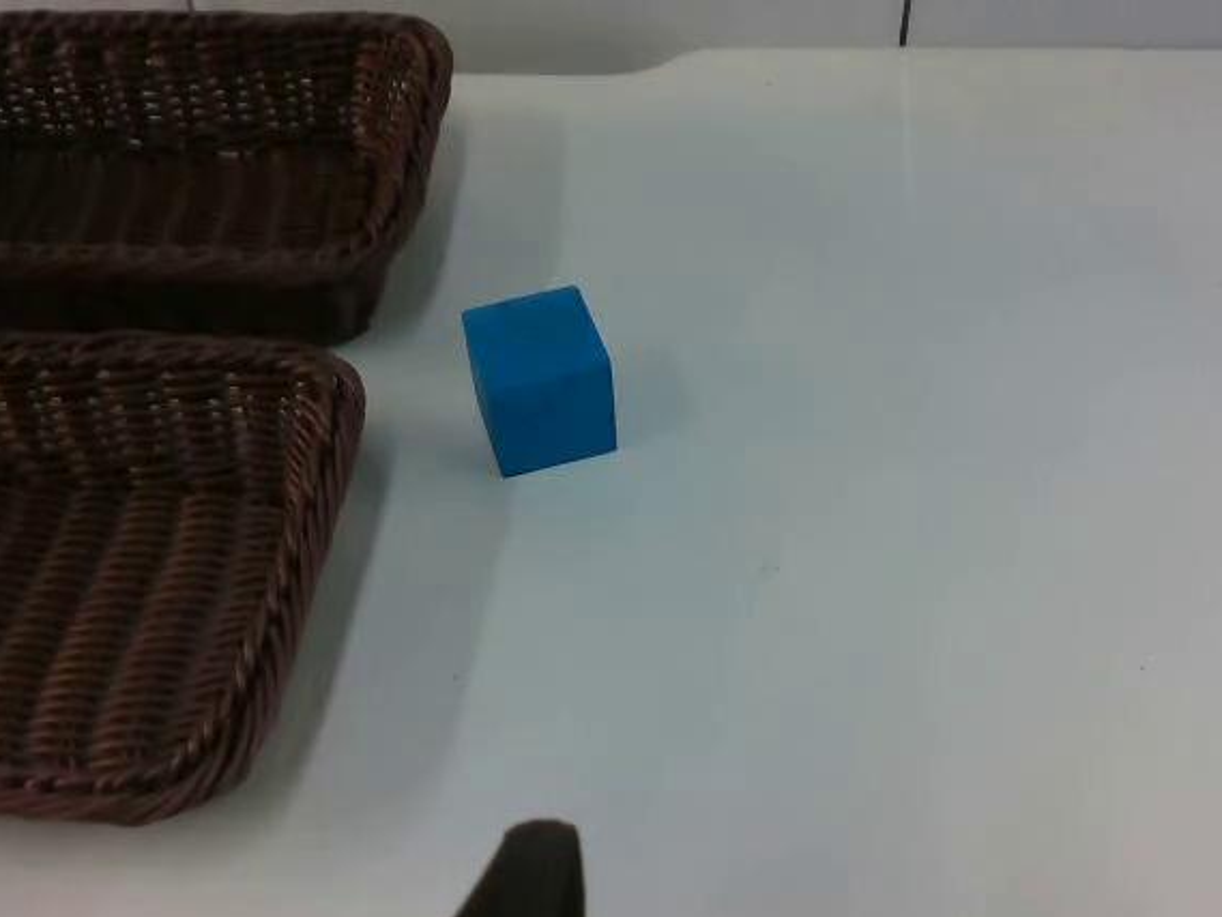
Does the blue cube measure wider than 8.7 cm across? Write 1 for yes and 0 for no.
0

